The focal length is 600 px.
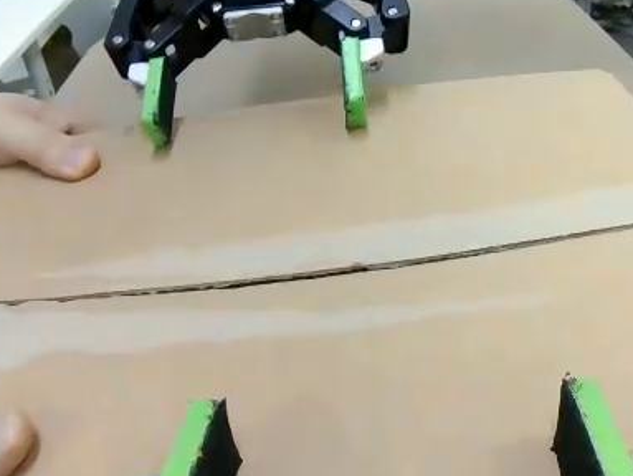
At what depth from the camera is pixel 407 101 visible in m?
0.272

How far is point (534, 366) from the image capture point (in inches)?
6.19

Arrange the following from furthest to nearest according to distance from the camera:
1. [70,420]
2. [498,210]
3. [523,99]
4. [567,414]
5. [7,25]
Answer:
[7,25] → [523,99] → [498,210] → [70,420] → [567,414]

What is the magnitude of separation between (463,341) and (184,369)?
8.4 cm

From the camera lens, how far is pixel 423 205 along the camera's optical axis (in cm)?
21.6

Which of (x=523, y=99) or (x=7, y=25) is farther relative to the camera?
(x=7, y=25)

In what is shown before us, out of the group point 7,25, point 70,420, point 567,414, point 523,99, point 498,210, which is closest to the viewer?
point 567,414

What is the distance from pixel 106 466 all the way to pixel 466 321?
112mm

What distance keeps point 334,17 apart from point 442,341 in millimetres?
161

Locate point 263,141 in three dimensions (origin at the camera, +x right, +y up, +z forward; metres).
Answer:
(-0.024, 0.043, 0.264)

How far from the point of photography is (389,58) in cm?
54.8

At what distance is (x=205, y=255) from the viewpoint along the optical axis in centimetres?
21.3

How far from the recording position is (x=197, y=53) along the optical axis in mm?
286

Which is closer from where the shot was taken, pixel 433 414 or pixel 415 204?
pixel 433 414

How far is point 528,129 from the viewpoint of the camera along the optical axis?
0.801 ft

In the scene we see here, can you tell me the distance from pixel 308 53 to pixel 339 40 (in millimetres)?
325

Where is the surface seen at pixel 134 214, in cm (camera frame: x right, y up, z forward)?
(-7.5, 1.0, 23.9)

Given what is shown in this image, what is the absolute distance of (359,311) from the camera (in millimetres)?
183

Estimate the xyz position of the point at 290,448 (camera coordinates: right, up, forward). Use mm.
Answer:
(-7, -54, 148)

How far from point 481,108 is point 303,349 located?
0.488ft

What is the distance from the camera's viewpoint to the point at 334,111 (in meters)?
0.274

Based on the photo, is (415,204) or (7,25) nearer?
(415,204)

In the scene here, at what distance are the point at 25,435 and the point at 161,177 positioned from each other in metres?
0.134
